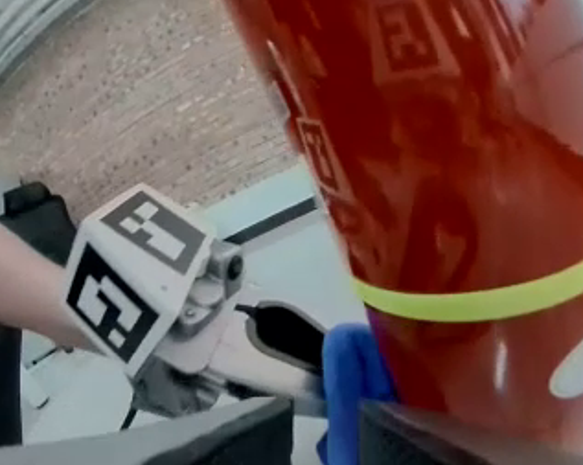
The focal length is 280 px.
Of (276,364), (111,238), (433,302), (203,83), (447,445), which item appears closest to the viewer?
(447,445)

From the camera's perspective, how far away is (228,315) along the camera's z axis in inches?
6.76

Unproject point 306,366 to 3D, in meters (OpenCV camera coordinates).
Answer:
(0.008, 0.082, 0.158)

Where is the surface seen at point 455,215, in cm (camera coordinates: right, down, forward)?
(4.1, -0.5, 6.3)

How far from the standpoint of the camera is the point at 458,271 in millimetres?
67

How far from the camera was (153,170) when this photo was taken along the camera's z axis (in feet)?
6.55

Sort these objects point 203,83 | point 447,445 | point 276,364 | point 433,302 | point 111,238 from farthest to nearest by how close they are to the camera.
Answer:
1. point 203,83
2. point 276,364
3. point 111,238
4. point 433,302
5. point 447,445

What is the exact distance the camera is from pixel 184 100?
1.90 metres

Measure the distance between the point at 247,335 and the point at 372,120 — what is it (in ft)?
0.47

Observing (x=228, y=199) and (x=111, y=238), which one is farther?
(x=228, y=199)

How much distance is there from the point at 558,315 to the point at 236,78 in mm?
2188

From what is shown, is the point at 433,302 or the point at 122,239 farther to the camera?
the point at 122,239

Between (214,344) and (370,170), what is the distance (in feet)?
0.42

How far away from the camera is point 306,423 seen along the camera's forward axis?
278mm

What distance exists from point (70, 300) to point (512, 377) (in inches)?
8.20

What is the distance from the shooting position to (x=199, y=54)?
1.84m

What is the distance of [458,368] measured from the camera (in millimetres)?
77

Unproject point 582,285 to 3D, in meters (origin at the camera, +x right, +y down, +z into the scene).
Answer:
(0.079, 0.012, 0.051)

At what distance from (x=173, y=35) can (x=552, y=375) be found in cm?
249.7

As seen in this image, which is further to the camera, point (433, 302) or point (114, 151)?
point (114, 151)

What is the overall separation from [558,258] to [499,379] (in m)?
0.05

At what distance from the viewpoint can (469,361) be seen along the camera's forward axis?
74 millimetres

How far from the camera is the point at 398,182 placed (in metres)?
0.07
